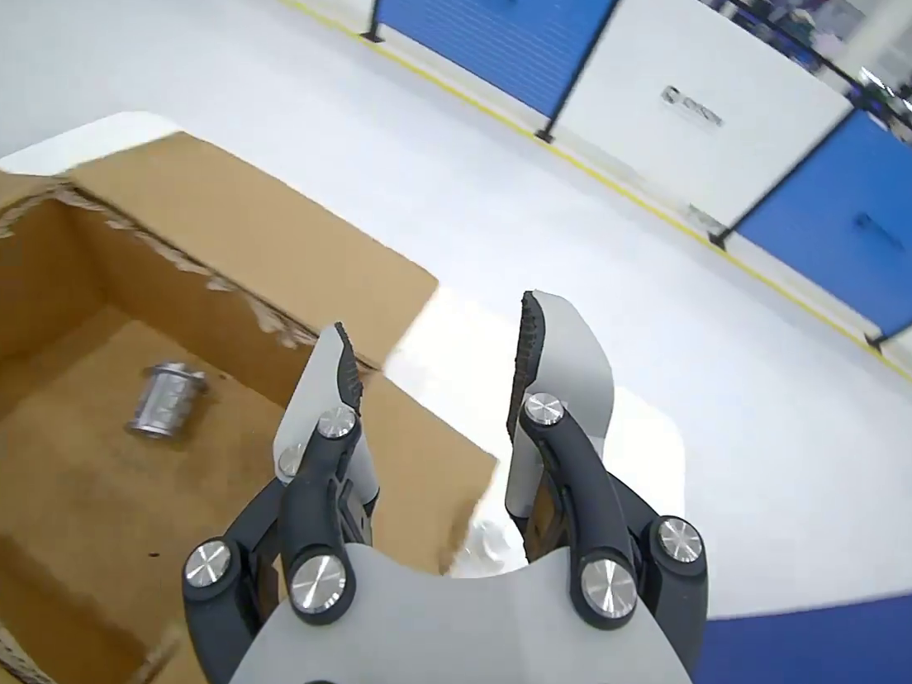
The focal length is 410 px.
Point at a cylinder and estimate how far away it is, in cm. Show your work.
Pixel: (167, 400)
Endpoints: (156, 437), (184, 363)
Span in pixels = sqrt((184 - 156)**2 + (437 - 363)**2) = 79 px
Actual span ~ 6.6 cm
Distance = focal length * actual span / span in pixels = 410 * 6.6 / 79 = 34.3 cm
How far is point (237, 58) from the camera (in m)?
2.02
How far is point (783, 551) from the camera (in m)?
1.37
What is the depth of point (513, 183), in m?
2.20
